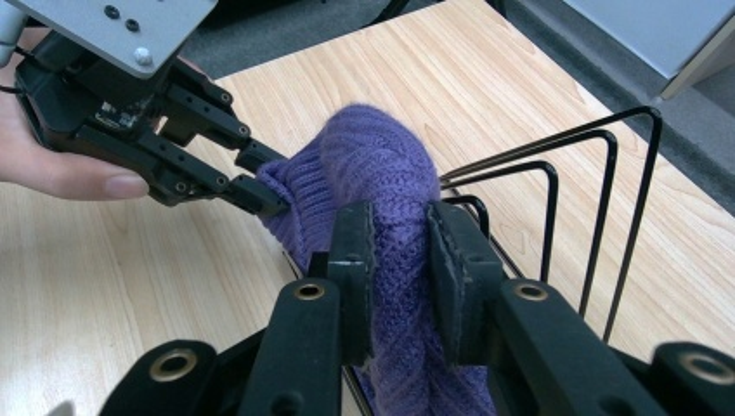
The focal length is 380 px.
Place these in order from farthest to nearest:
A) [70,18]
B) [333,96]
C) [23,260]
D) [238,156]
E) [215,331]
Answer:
[333,96] → [23,260] → [215,331] → [238,156] → [70,18]

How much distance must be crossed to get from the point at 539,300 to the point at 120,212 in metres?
0.355

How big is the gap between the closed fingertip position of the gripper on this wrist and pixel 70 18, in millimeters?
131

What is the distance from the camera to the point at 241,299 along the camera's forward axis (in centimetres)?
29.0

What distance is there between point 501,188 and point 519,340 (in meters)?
0.301

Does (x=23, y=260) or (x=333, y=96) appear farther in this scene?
(x=333, y=96)

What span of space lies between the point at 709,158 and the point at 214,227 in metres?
1.393

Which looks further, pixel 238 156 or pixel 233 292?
pixel 233 292

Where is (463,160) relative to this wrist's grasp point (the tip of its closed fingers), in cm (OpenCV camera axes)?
(8.3, -5.1, 24.4)

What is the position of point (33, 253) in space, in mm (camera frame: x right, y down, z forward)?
(-271, 38, 304)

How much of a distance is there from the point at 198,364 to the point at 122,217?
12.78 inches

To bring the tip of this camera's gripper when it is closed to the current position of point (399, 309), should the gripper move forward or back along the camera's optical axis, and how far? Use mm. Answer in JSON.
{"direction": "back", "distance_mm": 23}

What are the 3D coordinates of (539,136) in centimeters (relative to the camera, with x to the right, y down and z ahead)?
(17.2, -7.1, 37.2)

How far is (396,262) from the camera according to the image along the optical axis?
92 millimetres

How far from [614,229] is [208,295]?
0.342 meters

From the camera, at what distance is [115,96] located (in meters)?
0.168

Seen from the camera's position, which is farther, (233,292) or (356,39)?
(356,39)

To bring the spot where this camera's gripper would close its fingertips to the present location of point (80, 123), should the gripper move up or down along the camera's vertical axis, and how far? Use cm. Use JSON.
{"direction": "up", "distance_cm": 4.3}

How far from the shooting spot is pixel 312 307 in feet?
0.214

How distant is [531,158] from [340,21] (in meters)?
1.274

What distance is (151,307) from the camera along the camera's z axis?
11.24 inches

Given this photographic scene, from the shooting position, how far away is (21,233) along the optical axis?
1.027ft

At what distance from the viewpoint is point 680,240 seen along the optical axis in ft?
1.052

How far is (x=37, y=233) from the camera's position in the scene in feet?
1.028

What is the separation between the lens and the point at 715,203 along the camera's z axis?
338 mm

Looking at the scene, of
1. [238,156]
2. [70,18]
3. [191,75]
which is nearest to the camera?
[70,18]

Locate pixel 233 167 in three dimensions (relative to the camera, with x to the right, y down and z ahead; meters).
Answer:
(-0.125, -0.038, 0.351)
